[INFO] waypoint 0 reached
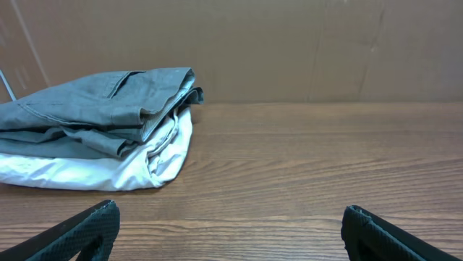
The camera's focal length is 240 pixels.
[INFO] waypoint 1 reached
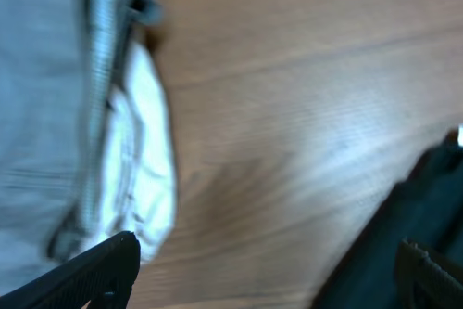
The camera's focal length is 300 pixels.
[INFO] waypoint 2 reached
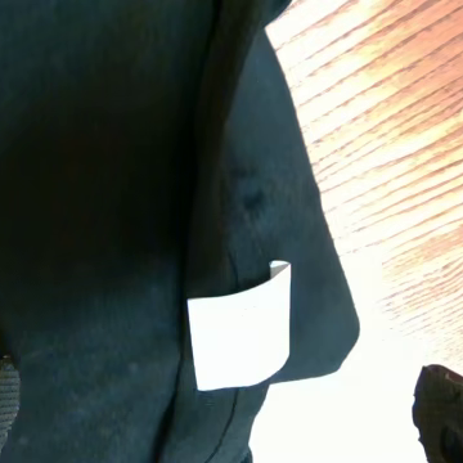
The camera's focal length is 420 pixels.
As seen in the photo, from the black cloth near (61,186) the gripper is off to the right.
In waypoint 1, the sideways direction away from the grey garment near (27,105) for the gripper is right.
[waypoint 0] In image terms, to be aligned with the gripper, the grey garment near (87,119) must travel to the right.
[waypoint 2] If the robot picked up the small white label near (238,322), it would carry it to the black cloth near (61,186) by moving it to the left in the frame.
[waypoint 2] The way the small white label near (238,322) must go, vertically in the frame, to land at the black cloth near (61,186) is up.
